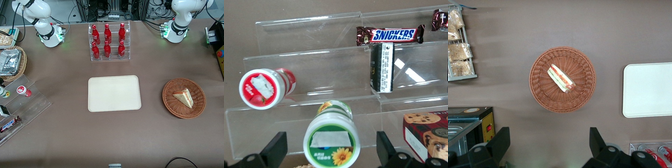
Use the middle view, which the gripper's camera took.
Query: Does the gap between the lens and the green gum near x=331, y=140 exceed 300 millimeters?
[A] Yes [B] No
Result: B
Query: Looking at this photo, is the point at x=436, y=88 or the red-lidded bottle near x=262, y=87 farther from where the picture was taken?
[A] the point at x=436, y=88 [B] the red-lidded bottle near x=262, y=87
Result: A
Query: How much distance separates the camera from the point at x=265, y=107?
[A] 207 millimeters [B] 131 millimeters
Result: A
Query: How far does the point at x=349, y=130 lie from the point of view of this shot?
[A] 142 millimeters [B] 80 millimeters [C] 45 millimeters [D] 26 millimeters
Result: A
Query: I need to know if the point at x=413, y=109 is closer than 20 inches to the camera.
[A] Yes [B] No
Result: A
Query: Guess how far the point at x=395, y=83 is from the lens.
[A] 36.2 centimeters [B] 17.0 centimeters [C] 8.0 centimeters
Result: A
